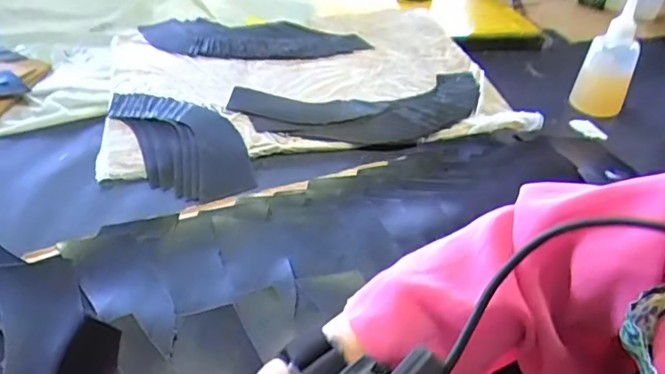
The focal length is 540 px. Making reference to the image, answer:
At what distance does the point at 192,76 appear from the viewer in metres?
0.692

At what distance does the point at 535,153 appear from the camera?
0.597m

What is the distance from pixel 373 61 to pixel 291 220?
0.335 metres

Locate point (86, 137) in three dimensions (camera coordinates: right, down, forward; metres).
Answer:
(-0.269, -0.054, 0.588)

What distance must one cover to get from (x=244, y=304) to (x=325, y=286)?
0.063 meters

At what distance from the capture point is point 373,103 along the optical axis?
644 mm

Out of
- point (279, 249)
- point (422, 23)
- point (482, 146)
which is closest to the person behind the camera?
point (279, 249)

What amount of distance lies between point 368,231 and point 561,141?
0.304m

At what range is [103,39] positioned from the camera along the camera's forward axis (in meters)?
0.776

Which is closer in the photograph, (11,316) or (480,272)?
(480,272)

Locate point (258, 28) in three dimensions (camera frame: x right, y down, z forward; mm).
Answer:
(-110, -236, 802)

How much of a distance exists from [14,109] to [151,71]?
0.539 feet

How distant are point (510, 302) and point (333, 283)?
16.1 cm

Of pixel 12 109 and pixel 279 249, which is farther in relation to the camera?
pixel 12 109

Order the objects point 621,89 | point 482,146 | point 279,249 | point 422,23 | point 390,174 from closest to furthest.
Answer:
1. point 279,249
2. point 390,174
3. point 482,146
4. point 621,89
5. point 422,23

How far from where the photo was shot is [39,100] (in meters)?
0.653

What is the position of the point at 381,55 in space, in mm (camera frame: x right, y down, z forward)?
(68, -181, 741)

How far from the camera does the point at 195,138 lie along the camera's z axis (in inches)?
22.37

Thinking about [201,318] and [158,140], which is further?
[158,140]

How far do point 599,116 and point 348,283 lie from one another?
18.35 inches

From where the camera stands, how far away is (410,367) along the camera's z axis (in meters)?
0.241

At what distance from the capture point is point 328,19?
0.816 metres

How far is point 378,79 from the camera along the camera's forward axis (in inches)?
27.25
